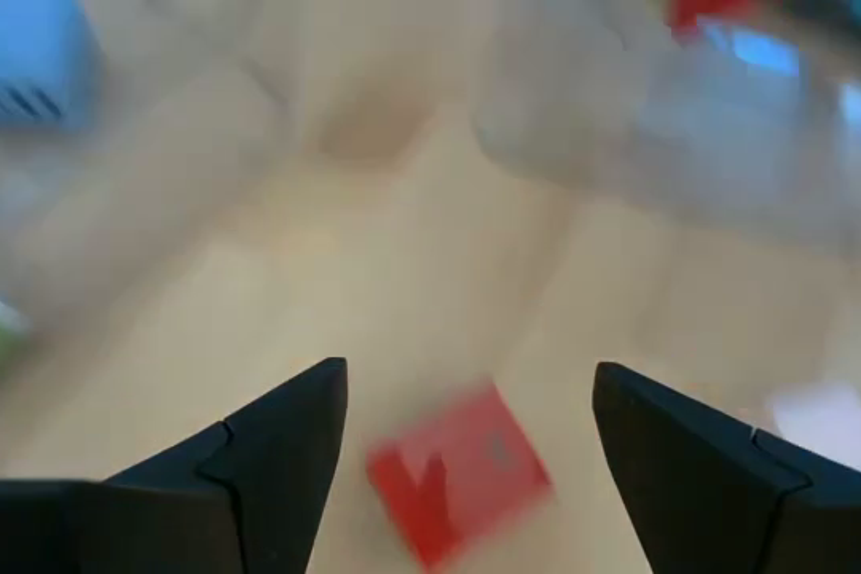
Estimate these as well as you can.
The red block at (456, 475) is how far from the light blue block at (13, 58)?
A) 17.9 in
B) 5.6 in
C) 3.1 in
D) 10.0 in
D
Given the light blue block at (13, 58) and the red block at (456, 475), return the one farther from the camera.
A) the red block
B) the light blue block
B
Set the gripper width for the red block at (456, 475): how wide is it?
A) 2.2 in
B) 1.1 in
A
